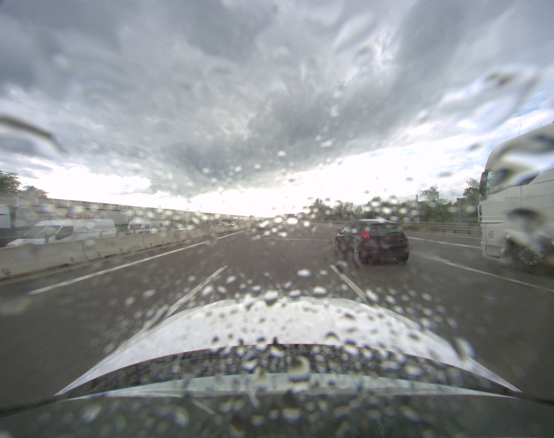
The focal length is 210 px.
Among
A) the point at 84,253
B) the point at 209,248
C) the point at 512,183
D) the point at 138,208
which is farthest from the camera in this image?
the point at 138,208

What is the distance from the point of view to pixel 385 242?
17.8ft

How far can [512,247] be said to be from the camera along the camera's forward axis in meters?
5.60

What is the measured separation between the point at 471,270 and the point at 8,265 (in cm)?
1256

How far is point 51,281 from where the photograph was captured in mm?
5576

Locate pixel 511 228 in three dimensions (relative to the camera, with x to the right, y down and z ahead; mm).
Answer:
(6269, 280, 5630)

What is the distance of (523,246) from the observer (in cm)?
540

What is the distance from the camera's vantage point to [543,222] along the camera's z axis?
197 inches

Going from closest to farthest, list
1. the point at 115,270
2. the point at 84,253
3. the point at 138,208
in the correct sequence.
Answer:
the point at 115,270 < the point at 84,253 < the point at 138,208

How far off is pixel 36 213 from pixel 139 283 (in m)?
26.1

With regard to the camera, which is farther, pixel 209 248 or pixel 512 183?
pixel 209 248

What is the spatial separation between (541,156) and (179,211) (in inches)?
2962

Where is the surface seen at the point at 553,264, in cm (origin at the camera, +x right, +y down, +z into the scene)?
(634, 107, 482)

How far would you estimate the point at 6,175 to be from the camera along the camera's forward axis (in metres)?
41.3

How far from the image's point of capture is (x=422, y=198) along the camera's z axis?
199ft

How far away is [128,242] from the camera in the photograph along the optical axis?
9.95 meters

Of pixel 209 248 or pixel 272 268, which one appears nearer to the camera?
pixel 272 268

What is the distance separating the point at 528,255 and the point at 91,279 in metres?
11.8

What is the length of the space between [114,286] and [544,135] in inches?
432

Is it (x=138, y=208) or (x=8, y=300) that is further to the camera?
(x=138, y=208)

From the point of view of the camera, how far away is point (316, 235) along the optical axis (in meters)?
18.9

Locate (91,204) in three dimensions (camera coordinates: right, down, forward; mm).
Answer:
(-33348, -2274, 36523)

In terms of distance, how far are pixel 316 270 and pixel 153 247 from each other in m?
9.73
